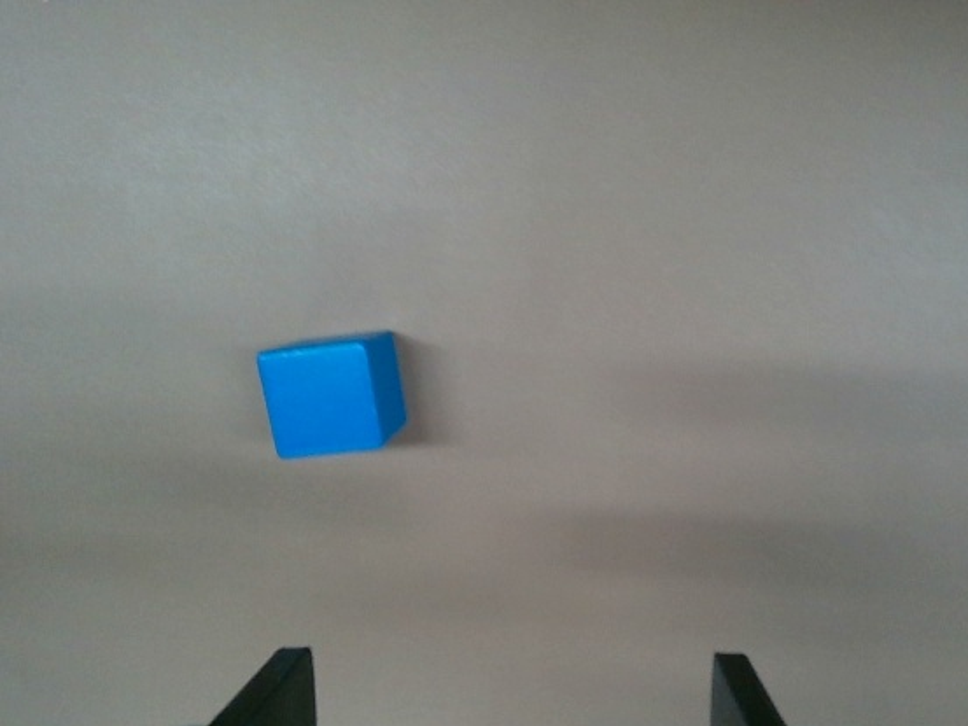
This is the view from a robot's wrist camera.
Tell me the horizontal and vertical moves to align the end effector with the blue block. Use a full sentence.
For a straight-on approach to the blue block, shift the end effector 0.089 m to the left and 0.059 m up.

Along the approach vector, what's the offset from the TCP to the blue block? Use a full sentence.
The forward distance from the fingertips along the approach axis to the blue block is 0.142 m.

